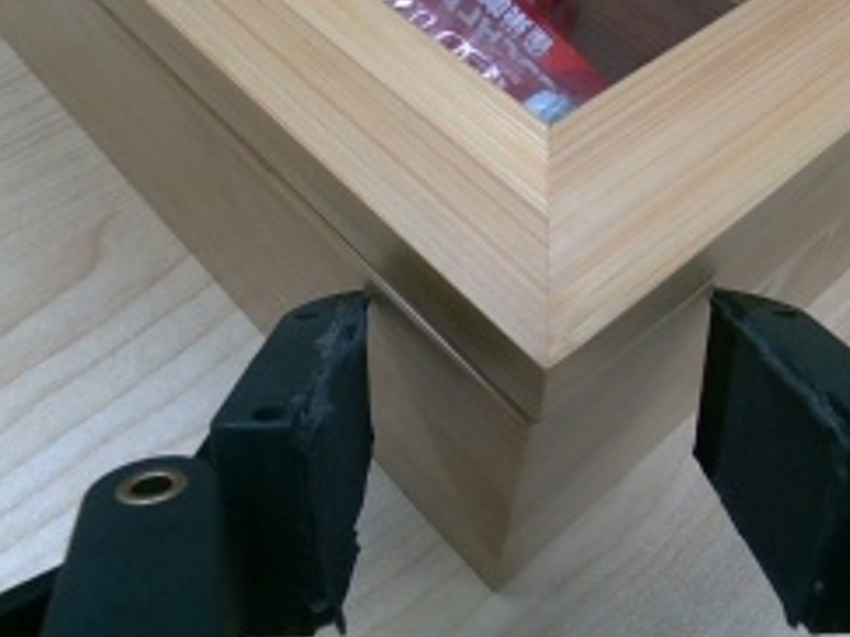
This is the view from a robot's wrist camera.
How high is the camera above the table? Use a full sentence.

The camera is 15.0 cm above the table.

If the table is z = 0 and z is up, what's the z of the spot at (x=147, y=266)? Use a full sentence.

Measured up from the table, the spot at (x=147, y=266) is at 0.0 cm.

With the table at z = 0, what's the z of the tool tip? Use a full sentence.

The fingertips are 5.3 cm off the table.

